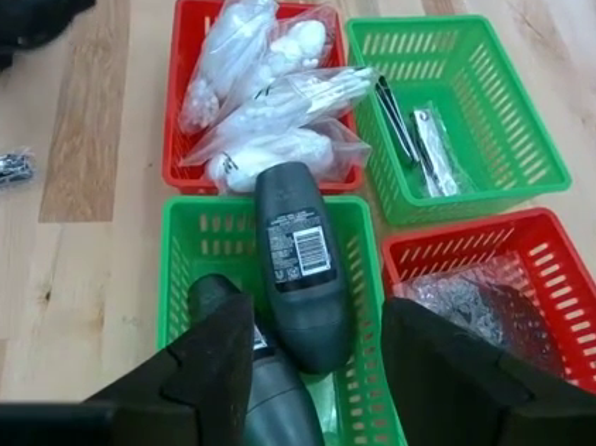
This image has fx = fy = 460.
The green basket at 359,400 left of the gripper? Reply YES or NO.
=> NO.
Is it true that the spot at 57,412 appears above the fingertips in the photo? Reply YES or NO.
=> NO.
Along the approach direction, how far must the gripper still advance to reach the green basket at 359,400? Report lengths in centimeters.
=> Roughly 10.4cm ahead of the tips.
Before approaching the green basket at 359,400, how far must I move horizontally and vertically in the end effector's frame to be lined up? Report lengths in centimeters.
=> It's 3.6cm right and 11.6cm down.
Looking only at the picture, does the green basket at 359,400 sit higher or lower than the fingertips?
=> In the picture, the green basket at 359,400 appears lower than the fingertips.
